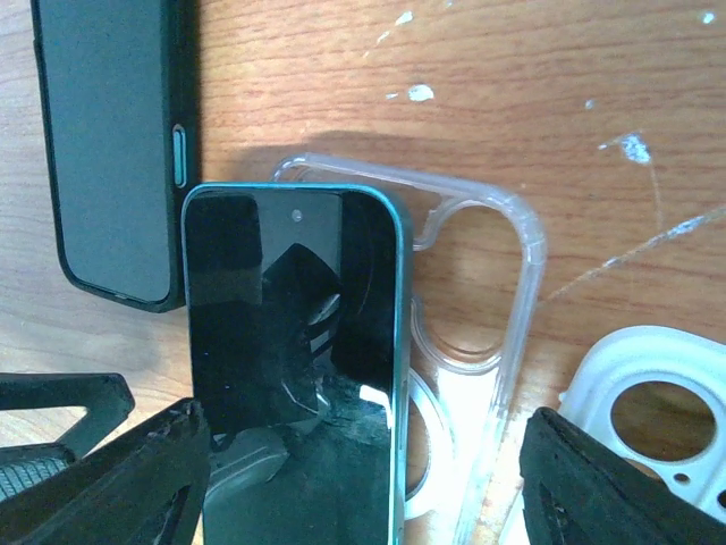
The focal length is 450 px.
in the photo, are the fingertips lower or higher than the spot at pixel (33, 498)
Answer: Higher.
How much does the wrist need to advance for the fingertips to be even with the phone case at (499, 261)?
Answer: Approximately 2.4 centimetres.
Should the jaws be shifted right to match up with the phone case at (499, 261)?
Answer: Yes.
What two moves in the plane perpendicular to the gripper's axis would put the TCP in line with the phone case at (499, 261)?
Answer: Right by 3.0 centimetres, then up by 2.7 centimetres.
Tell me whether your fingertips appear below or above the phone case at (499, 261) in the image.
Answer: Below.
